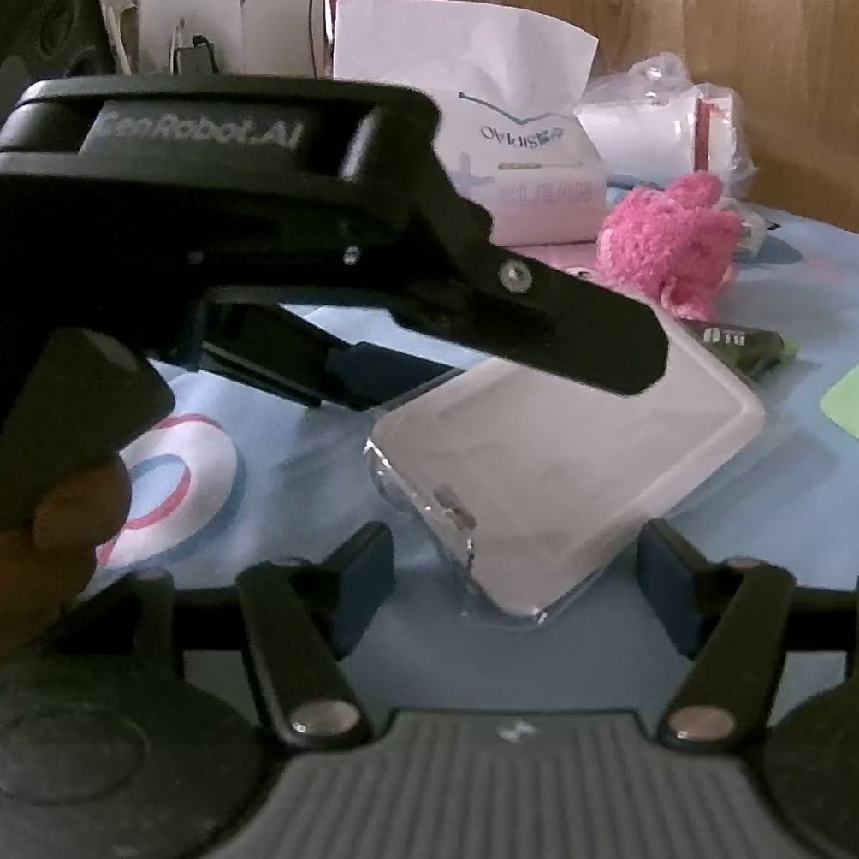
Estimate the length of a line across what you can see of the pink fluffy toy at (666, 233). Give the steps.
Physical size ≈ 5.7 cm
Endpoints: (613, 210), (731, 262)
Apparent size = sqrt((731 - 613)^2 + (262 - 210)^2) = 129 px
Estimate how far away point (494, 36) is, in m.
0.317
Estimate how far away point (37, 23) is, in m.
0.097
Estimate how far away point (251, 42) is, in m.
0.679
